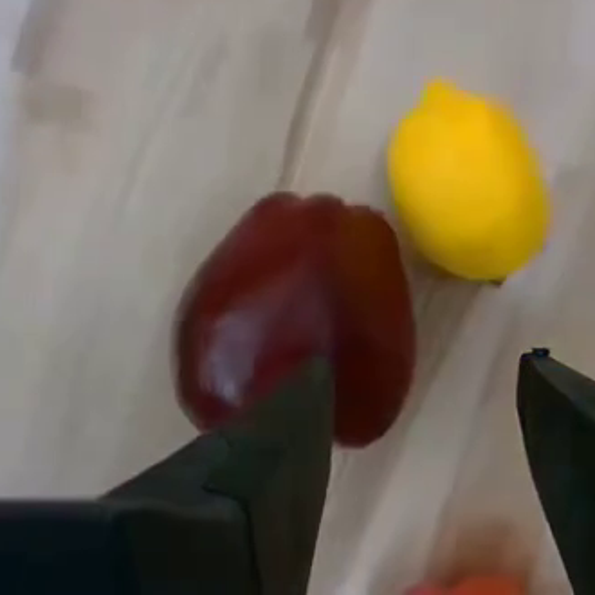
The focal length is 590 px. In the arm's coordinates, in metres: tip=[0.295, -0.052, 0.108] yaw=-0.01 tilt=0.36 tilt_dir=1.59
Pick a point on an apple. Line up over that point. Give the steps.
Apple: at (298, 316)
Where the gripper would land: (410, 339)
Gap right in the image ≈ -0.033 m
Gap up in the image ≈ 0.009 m
Image right, in the arm's axes = (cos(yaw), sin(yaw)) = (cos(-0.01), sin(-0.01)) = (1.000, -0.010)
Image up, in the arm's axes = (-sin(yaw), cos(yaw)) = (0.010, 1.000)
Move = gap right × image right + gap up × image up = -0.033 × (1.000, -0.010) + 0.009 × (0.010, 1.000) = (-0.033, 0.009) m
Goal = tip + move = (0.295, -0.052) + (-0.033, 0.009) = (0.262, -0.043) m
Length of the move = √((-0.033)² + 0.009²) = 0.034 m
Lined up already (within 0.02 m)? 0.034 ≥ 0.02, so no
